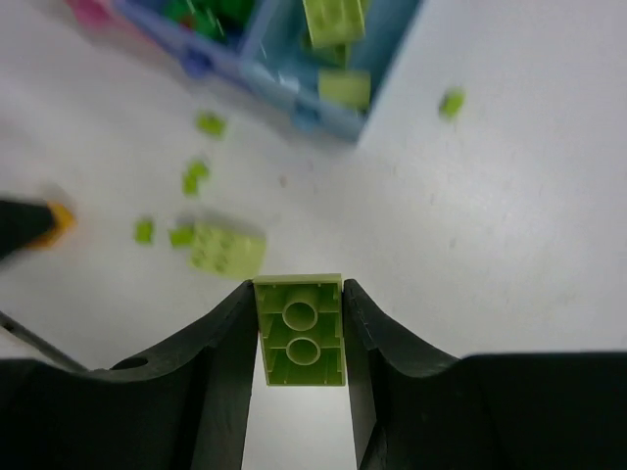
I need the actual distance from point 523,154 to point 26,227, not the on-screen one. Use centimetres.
28.5 centimetres.
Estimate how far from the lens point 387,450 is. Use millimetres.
68 millimetres.
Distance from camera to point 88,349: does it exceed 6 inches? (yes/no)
Yes.
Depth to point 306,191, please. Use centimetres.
27.7 centimetres.
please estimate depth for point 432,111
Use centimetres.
26.7 centimetres.
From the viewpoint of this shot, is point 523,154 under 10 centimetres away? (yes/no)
No.
